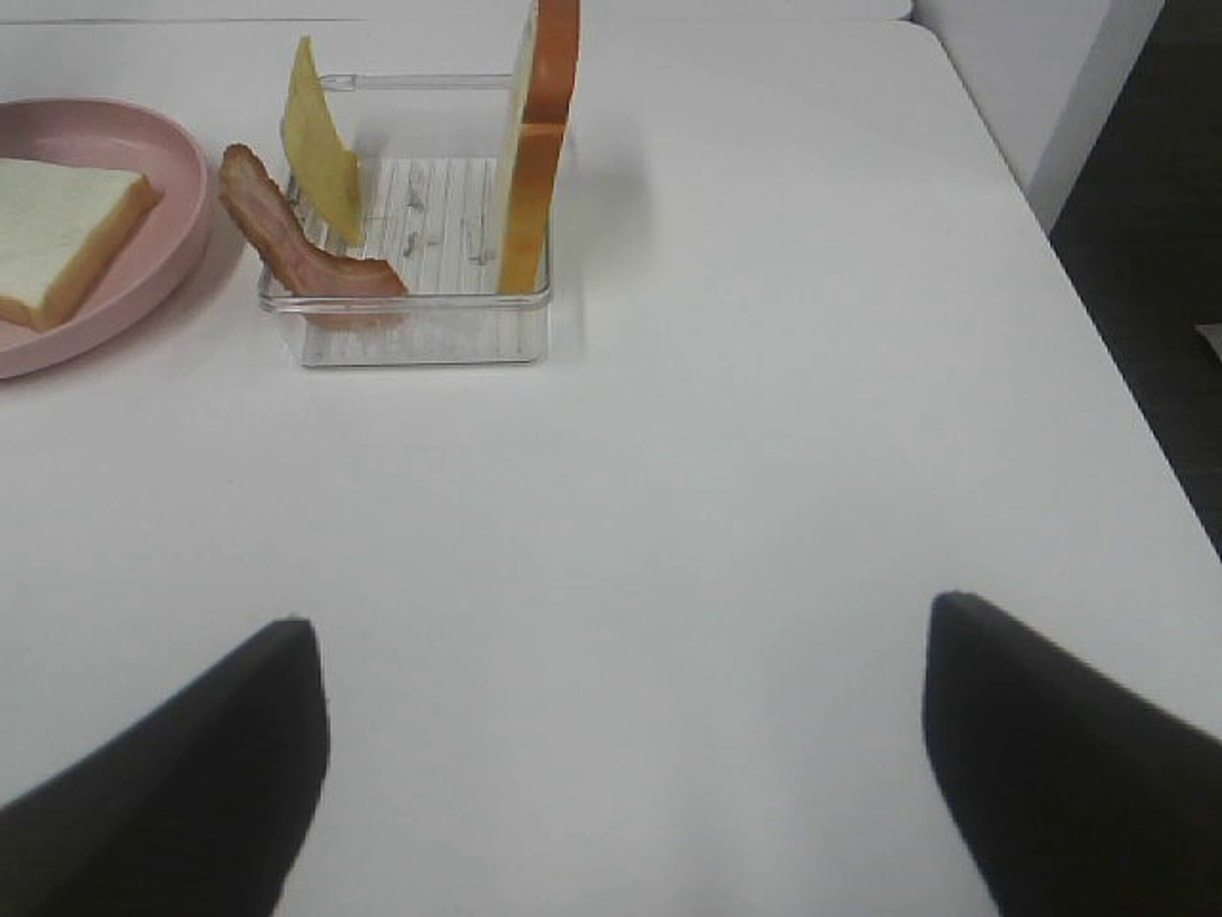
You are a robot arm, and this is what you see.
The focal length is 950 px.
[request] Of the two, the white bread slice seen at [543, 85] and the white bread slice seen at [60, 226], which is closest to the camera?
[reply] the white bread slice seen at [543, 85]
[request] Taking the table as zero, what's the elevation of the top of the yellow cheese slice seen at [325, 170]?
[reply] 7.0 cm
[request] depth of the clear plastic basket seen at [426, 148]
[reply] 57.8 cm
